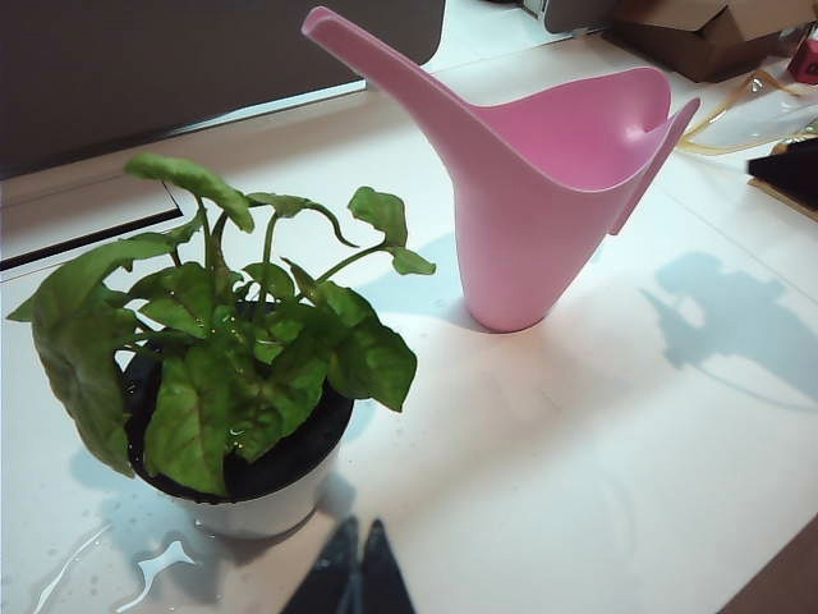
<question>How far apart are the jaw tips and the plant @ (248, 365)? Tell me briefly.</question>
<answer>Straight-line range from the fingertips to the plant: 18.0 centimetres.</answer>
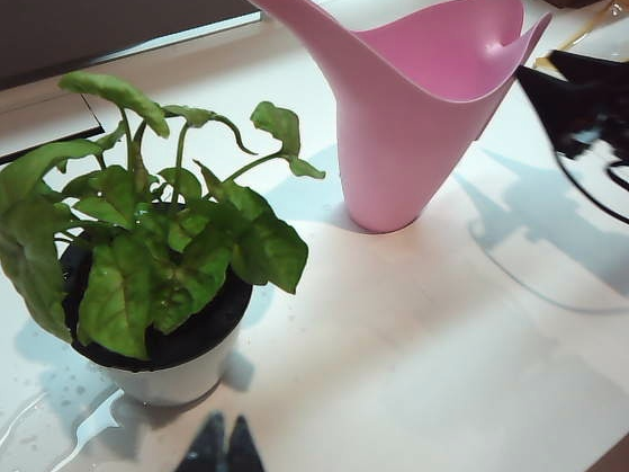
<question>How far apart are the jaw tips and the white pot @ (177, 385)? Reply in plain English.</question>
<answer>Straight-line range from the fingertips to the white pot @ (177, 385): 28.0 centimetres.</answer>
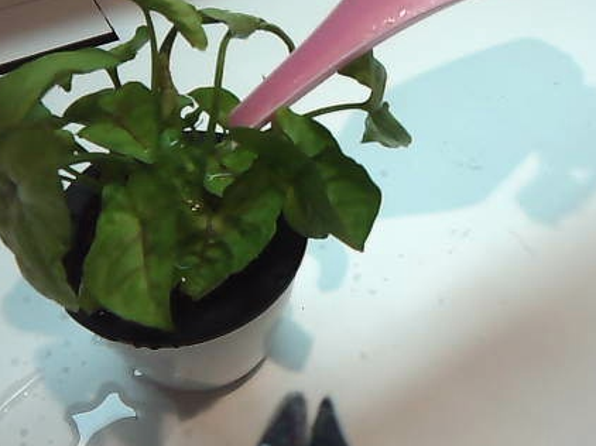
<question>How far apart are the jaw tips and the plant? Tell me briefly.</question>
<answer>Straight-line range from the fingertips to the plant: 18.2 centimetres.</answer>
